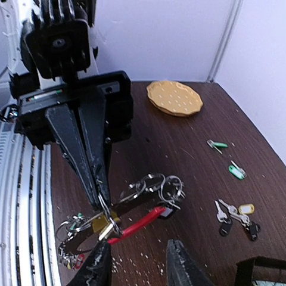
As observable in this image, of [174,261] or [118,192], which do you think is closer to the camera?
[174,261]

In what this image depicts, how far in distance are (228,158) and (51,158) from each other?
475mm

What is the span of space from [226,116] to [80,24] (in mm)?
691

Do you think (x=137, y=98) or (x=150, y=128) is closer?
(x=150, y=128)

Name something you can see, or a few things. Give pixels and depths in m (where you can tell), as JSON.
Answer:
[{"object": "keyring", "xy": [141, 222]}, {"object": "yellow tag", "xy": [248, 209], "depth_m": 0.433}]

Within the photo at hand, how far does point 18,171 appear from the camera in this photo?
1.328 feet

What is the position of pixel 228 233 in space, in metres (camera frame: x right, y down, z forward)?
(0.189, 0.199, 0.389)

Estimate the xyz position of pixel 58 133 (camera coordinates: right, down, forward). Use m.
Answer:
(-0.059, -0.006, 0.133)

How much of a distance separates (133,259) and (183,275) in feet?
1.035

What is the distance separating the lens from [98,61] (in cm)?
71.4

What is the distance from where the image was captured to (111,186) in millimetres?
430

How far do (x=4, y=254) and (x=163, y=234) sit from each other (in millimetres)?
316

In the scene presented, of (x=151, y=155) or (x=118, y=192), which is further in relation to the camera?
(x=151, y=155)

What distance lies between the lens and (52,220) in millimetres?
352

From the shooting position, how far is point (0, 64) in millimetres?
580

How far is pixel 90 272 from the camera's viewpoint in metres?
0.064

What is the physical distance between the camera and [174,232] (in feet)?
1.249

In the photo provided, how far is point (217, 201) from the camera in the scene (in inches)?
17.51
